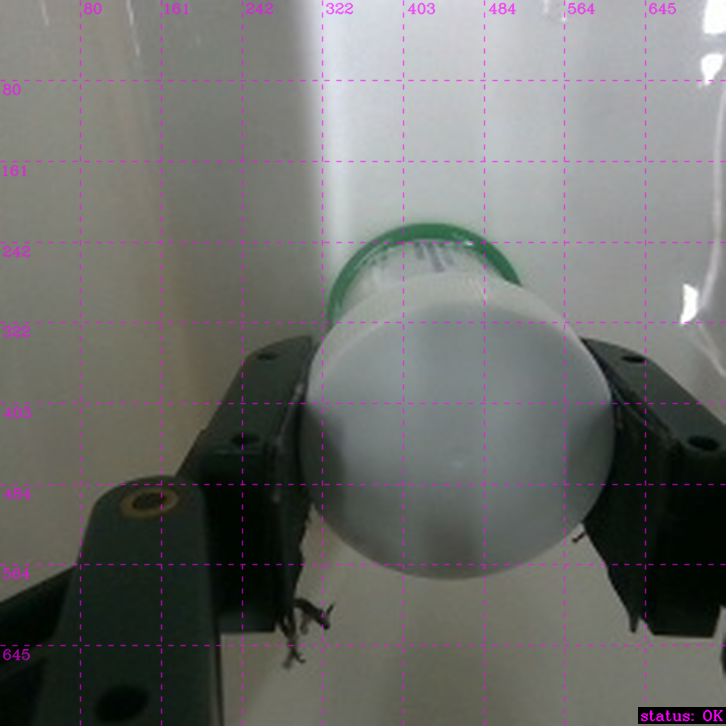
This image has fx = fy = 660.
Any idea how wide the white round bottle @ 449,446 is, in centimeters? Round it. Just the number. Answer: 4
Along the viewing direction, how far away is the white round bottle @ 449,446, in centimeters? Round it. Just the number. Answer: 8
